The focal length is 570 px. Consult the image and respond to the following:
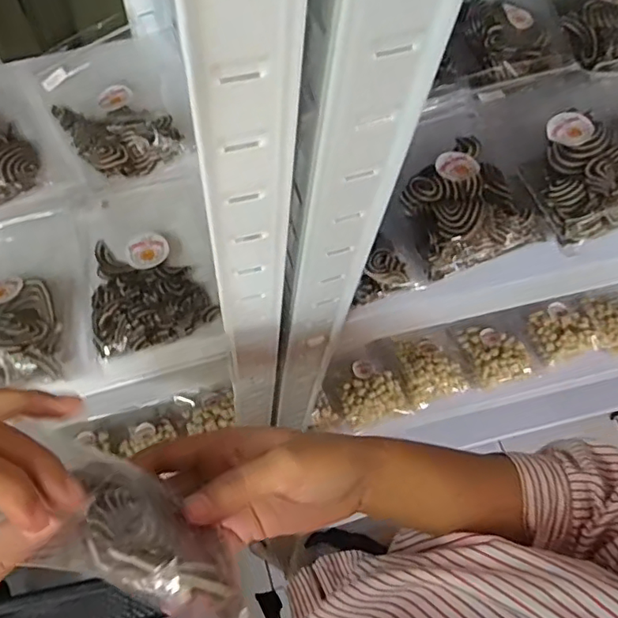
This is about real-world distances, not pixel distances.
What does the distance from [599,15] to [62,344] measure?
493 millimetres

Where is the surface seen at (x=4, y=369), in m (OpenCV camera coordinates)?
(-0.183, 0.036, 0.328)

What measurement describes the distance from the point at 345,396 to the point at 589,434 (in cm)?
95.2

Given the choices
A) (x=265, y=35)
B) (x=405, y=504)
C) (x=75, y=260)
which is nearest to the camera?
(x=265, y=35)

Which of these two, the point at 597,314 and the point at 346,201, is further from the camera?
the point at 597,314

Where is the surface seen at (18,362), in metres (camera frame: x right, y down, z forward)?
(-0.176, 0.032, 0.332)

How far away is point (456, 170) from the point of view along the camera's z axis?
0.407m

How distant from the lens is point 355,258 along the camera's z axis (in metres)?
0.301

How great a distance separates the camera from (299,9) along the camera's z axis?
158 millimetres

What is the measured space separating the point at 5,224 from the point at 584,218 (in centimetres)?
39.7

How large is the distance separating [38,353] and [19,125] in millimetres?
208

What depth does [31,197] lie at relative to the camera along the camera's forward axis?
1.325 ft

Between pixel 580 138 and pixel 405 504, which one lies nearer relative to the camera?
pixel 405 504

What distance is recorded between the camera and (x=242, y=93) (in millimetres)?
178

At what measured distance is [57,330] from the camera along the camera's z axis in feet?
1.162

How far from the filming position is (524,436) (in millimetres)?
1457

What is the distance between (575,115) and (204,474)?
1.155 ft

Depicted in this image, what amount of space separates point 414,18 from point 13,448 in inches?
7.23

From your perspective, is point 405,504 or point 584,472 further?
point 584,472

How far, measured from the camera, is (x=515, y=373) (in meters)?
0.793

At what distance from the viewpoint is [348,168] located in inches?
8.92

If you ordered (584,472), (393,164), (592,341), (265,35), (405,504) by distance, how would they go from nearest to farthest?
(265,35), (393,164), (405,504), (584,472), (592,341)

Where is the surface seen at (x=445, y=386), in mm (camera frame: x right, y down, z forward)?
(183, 106, 779)
